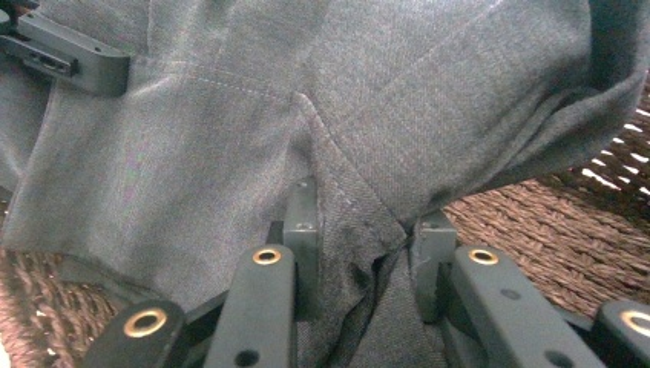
Is the distance from the camera to the garment seen at (307, 115) smaller than the distance from the camera to the surface at (612, 230)? Return a boolean.
Answer: true
Is the distance from the camera to the surface at (543, 224) smaller than the distance from the camera to the surface at (247, 101)? Return a boolean.
Answer: false
Is the distance from the camera to the surface at (595, 161) smaller than the distance from the camera to the surface at (368, 327)? Return a boolean.
Answer: false
